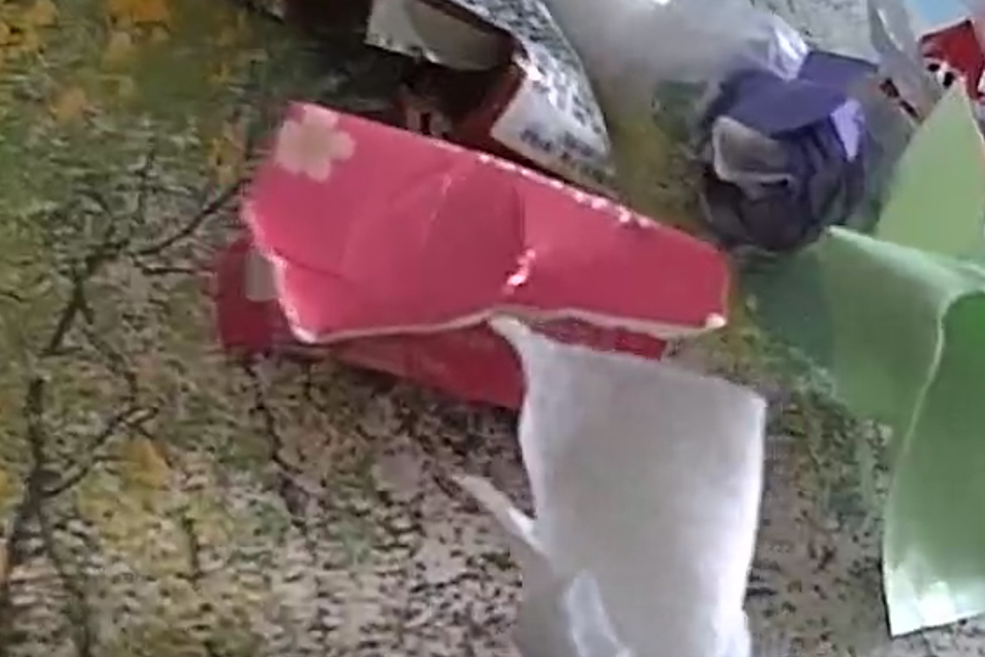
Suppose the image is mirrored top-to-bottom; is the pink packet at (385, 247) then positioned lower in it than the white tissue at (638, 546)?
yes
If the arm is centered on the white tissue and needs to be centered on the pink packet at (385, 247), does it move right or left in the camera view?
left
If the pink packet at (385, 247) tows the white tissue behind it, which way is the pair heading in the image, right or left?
left
